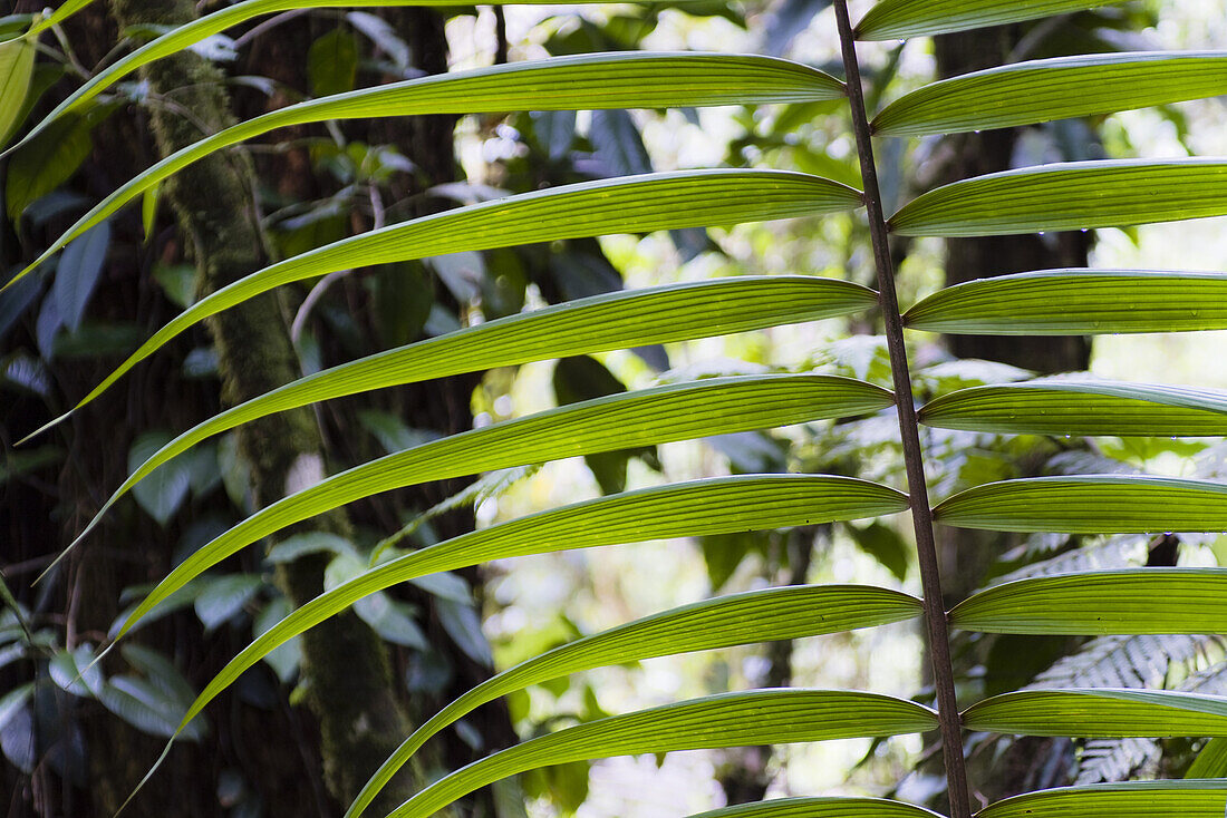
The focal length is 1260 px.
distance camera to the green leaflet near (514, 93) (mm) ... 681
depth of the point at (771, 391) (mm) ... 738
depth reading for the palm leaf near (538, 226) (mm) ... 710
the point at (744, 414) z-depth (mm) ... 735
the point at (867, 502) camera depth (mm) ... 768
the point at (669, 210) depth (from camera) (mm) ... 715
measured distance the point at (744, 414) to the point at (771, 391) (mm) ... 21
